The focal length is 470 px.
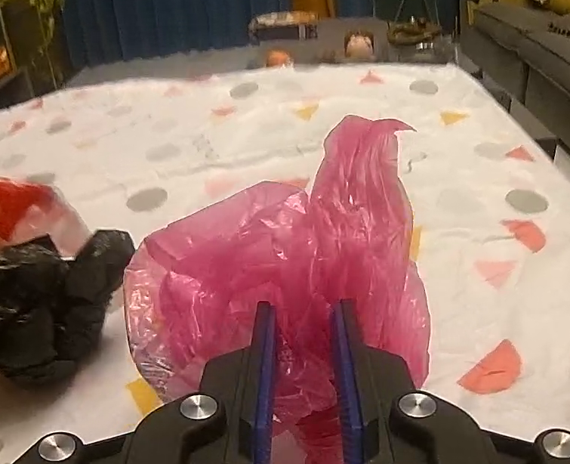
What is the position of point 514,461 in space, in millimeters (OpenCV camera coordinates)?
(38, 39, 65)

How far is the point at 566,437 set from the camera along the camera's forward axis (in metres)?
0.063

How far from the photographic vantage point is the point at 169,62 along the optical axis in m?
2.955

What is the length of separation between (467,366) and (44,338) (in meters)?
0.196

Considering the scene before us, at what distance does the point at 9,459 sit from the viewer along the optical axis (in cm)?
17.2

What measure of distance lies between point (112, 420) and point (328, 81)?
0.423m

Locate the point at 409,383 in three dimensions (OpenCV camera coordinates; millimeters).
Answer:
(24, 30, 87)

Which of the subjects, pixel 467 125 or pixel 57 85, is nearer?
pixel 467 125

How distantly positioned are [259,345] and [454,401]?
129mm

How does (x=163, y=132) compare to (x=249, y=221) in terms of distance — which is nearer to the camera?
(x=249, y=221)

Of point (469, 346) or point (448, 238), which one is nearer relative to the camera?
point (469, 346)

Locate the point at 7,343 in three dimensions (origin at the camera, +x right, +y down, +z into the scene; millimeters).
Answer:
(-124, 51, 179)

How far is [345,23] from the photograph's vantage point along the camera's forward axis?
1755 millimetres

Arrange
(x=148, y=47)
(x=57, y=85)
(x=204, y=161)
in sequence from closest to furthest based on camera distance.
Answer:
(x=204, y=161)
(x=57, y=85)
(x=148, y=47)

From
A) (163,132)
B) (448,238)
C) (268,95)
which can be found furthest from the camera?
(268,95)

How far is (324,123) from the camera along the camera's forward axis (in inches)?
16.49

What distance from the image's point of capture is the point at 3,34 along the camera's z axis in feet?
6.003

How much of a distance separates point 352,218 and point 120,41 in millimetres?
3399

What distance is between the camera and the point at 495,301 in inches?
9.07

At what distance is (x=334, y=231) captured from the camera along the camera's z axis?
12.3 centimetres

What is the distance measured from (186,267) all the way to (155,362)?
0.032 metres

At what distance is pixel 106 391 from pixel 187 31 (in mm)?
3196

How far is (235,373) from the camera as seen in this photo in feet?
0.298
